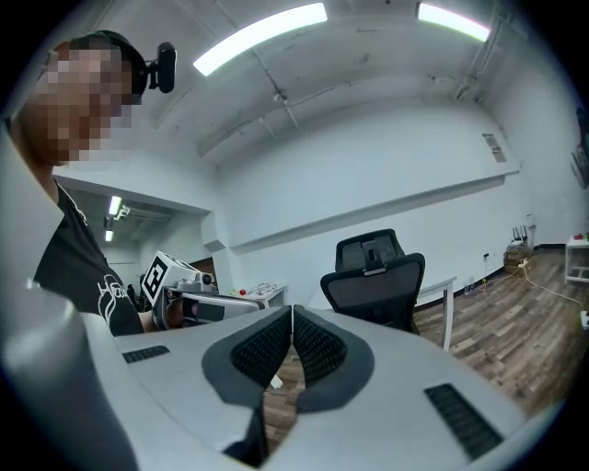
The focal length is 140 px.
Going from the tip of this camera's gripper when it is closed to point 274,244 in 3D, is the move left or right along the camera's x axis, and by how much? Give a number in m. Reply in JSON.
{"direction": "left", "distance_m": 0.273}

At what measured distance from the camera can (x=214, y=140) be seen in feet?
5.850

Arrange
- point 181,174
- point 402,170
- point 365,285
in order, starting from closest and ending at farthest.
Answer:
point 365,285 → point 402,170 → point 181,174

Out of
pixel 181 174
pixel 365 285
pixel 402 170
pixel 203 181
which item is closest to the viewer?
pixel 365 285

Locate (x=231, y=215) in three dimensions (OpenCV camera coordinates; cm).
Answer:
(-99.3, -32.4, 206.9)

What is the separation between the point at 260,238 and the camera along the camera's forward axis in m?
1.928

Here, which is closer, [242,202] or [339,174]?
[339,174]

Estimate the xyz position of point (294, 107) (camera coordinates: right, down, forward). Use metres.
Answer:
(0.007, -1.823, 1.541)

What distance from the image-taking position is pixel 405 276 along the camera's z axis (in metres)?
0.509

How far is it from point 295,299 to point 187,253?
95.63 inches

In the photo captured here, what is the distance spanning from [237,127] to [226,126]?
0.920 ft

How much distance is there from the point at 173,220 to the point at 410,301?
4223 mm

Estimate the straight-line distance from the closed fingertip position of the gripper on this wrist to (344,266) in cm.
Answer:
59.7

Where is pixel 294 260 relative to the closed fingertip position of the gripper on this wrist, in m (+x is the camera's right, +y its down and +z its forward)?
(0.014, 0.280, 1.747)

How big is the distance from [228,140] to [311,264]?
2266 millimetres

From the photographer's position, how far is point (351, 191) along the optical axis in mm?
1540

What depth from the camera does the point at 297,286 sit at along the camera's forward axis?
183.0cm

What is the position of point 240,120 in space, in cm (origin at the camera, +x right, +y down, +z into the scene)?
(-78.9, -169.5, 161.8)

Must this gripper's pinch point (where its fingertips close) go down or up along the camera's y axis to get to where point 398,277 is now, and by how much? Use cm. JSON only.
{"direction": "down", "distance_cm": 12.9}

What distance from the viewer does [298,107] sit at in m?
1.548

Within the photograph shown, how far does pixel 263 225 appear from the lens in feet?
6.184

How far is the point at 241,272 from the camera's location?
2.120m

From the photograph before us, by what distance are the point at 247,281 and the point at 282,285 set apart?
63.5 centimetres

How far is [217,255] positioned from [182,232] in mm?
1362

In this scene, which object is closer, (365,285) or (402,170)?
(365,285)

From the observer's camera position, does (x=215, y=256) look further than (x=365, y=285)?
Yes

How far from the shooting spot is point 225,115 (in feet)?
5.058
